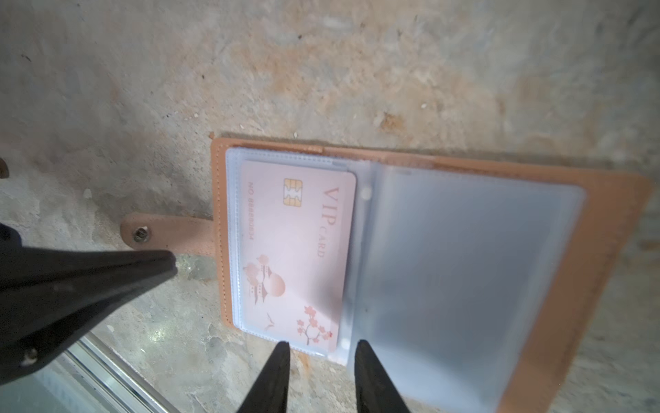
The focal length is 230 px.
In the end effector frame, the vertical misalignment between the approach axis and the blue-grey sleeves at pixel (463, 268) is 0.028 m up.
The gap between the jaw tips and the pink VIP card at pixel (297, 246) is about 0.045 m.
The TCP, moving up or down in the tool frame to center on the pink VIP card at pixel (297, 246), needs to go 0.024 m up.
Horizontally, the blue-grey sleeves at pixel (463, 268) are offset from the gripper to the right.
